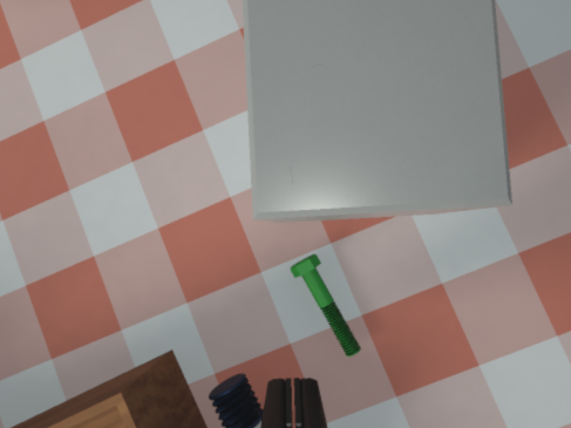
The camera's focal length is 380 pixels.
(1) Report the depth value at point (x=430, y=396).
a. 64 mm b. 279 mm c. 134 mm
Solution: c
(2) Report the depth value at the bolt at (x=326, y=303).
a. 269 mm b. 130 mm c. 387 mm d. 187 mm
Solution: b
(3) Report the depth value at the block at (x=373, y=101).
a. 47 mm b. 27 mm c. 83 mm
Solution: c
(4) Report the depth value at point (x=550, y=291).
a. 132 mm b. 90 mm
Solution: a
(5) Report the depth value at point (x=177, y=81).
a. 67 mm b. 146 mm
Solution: b
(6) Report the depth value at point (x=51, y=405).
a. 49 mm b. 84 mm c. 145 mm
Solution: c
